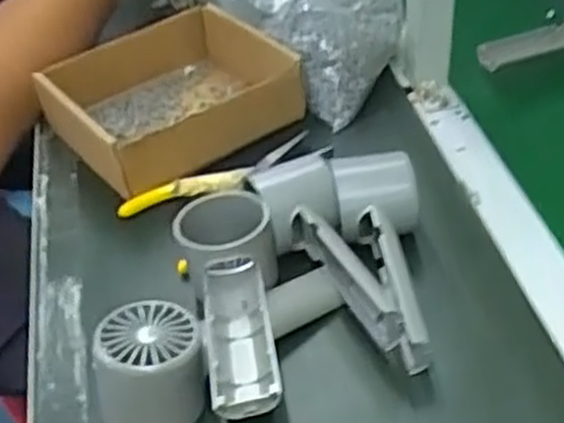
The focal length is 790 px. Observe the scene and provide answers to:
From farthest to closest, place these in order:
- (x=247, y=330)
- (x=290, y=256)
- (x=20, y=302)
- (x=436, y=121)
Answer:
1. (x=20, y=302)
2. (x=436, y=121)
3. (x=290, y=256)
4. (x=247, y=330)

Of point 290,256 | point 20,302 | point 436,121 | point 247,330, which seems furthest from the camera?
point 20,302

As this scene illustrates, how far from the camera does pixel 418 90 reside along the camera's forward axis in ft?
2.172

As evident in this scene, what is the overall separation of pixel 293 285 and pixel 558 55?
35.1cm

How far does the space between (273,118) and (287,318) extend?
0.207 metres

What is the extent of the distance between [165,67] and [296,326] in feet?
1.084

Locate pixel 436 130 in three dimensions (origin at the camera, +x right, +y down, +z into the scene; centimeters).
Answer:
(12.7, -6.7, 63.6)

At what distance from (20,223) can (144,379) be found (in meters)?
0.508

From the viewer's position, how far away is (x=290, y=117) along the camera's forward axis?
64.7 centimetres

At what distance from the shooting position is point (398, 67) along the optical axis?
688mm

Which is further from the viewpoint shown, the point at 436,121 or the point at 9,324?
the point at 9,324

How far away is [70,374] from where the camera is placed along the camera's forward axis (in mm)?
469

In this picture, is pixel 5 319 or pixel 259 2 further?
pixel 5 319

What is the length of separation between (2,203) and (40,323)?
1.250ft

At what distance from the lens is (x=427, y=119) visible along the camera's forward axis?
0.642 metres

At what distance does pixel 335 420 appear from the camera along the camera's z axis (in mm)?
442

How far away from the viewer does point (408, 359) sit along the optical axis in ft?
1.466

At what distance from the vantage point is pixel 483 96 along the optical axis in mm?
692

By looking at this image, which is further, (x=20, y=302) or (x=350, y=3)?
(x=20, y=302)

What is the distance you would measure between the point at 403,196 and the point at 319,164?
60 mm

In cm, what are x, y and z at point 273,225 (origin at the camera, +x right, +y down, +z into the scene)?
(-0.5, 0.9, 49.7)

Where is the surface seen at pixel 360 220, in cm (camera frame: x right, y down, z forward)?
(5.2, 0.6, 51.3)

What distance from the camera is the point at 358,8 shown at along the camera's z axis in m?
0.674
